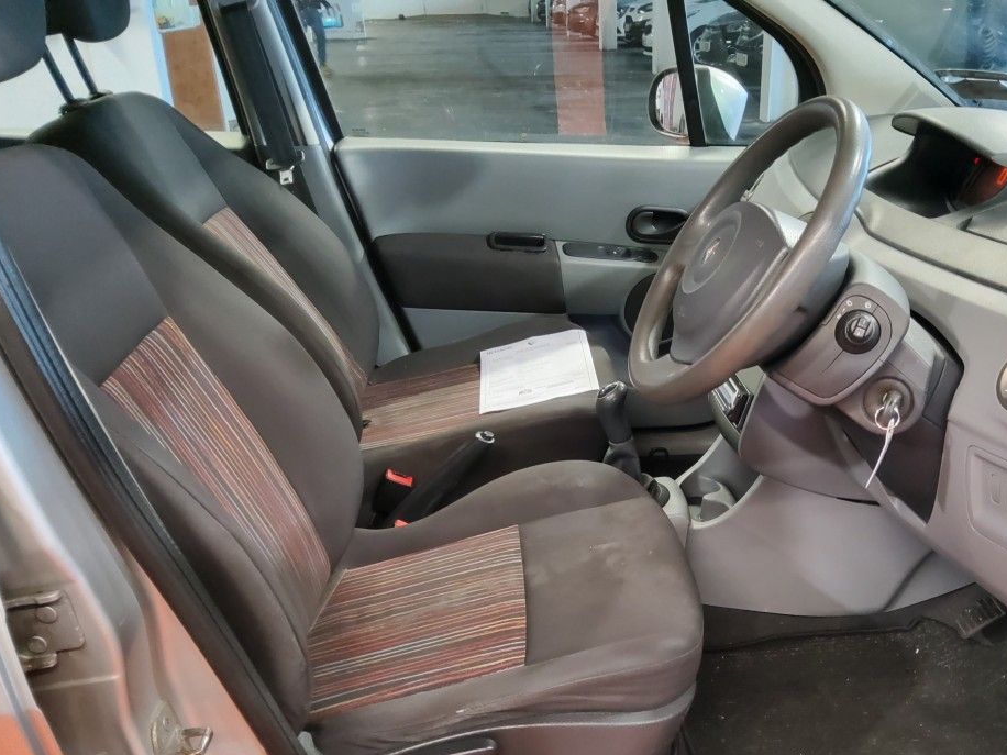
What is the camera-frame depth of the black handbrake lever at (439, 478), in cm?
154.3
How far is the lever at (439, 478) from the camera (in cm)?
150.5
